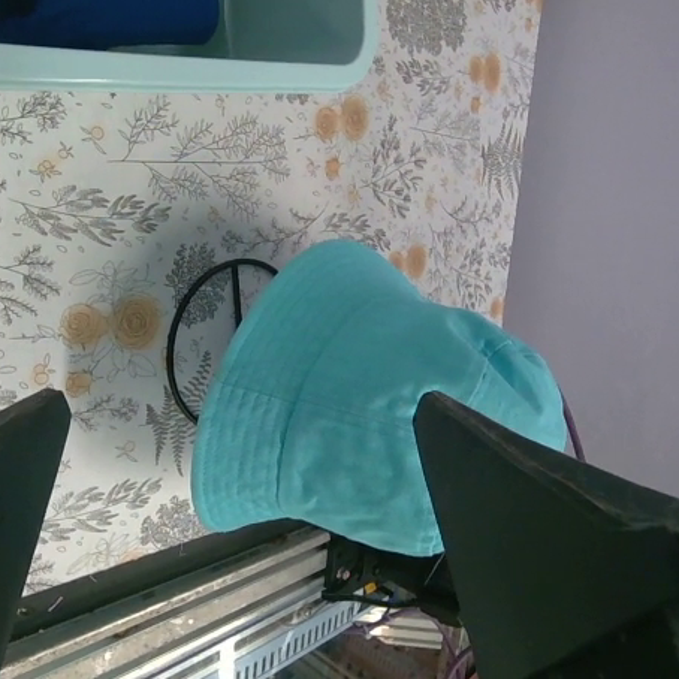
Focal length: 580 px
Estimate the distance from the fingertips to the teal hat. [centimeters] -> Approximately 17.2 cm.
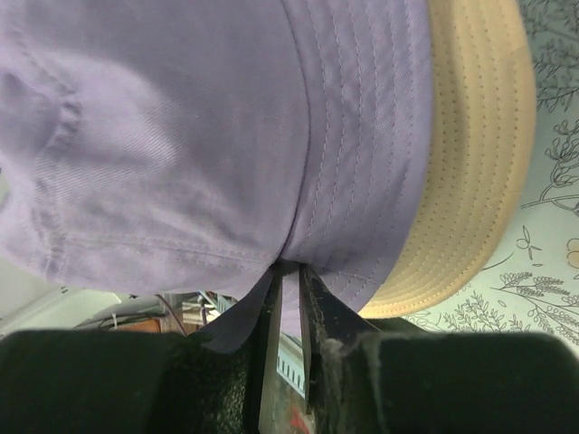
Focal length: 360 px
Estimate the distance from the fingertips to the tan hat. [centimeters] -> Approximately 9.5 cm.
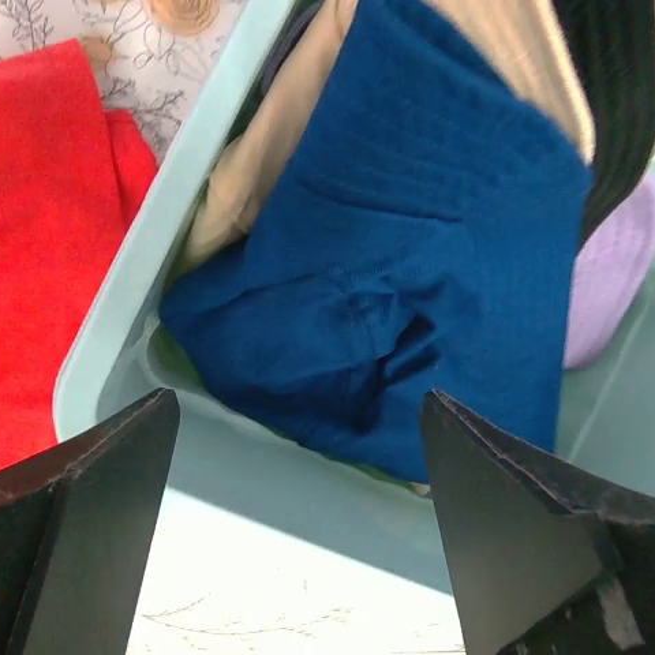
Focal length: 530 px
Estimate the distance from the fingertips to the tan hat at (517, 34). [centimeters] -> Approximately 11.5 cm.
